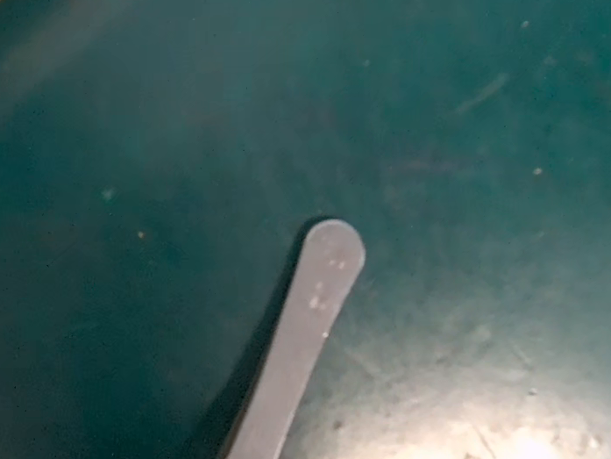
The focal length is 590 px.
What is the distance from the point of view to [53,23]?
0.084 m

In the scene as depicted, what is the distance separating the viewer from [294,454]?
0.304 ft

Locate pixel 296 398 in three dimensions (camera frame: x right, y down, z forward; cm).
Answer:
(-0.2, 2.6, 9.3)

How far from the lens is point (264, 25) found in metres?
0.092

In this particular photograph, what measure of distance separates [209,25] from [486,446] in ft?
0.254

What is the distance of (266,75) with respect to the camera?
0.302 feet

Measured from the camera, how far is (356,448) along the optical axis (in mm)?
96

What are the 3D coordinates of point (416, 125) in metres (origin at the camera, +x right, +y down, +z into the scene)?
(0.016, -0.014, 0.098)

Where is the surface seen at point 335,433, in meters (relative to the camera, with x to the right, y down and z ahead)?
(0.004, 0.031, 0.095)

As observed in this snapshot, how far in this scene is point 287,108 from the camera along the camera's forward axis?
0.093 metres

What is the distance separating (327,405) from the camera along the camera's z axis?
0.094 m

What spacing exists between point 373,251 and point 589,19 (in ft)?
0.158

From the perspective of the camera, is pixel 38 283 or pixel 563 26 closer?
pixel 38 283

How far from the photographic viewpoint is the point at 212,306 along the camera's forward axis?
0.090m

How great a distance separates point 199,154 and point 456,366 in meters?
0.052

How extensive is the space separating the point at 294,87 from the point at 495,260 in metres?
0.042

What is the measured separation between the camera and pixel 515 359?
0.337 ft

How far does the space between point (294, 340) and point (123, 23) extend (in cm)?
5.2

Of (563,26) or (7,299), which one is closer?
(7,299)

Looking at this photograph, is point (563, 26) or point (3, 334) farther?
point (563, 26)

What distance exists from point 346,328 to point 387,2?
0.047 m
